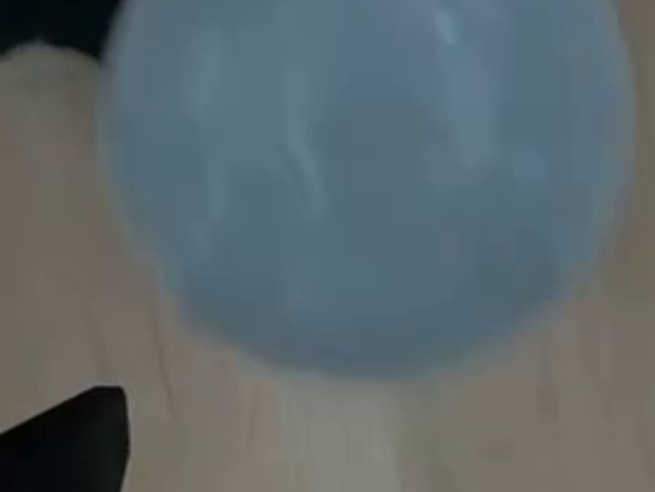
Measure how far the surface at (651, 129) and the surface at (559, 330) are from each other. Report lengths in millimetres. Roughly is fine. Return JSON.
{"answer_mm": 58}
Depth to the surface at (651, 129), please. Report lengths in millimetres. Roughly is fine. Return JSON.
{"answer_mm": 211}
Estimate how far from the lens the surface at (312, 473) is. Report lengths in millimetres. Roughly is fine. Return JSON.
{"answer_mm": 234}
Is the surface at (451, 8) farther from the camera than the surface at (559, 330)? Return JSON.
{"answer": false}
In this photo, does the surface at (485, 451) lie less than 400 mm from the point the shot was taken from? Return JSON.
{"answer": true}
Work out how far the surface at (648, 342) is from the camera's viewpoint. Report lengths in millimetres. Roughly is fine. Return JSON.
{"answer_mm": 217}
